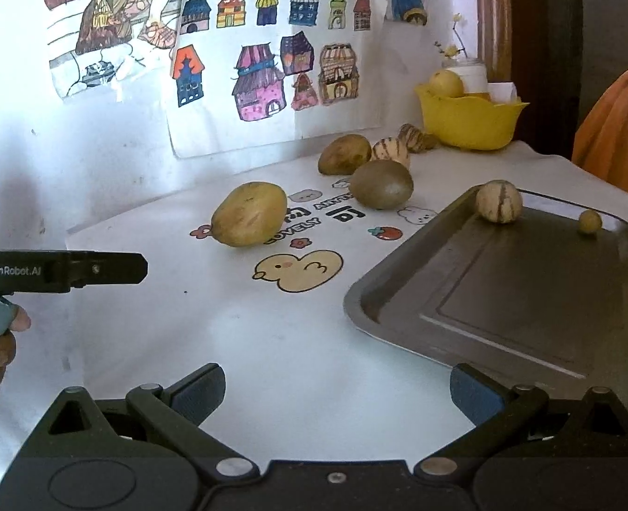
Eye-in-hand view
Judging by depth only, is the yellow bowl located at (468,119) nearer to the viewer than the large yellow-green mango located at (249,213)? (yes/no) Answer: no
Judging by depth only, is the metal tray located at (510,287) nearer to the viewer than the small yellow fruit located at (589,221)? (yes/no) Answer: yes
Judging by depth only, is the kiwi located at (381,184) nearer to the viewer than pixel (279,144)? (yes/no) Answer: yes
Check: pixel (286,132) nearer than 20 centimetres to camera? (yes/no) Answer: no
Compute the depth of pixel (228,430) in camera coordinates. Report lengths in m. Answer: 0.157 metres
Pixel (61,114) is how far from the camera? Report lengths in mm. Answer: 311 millimetres
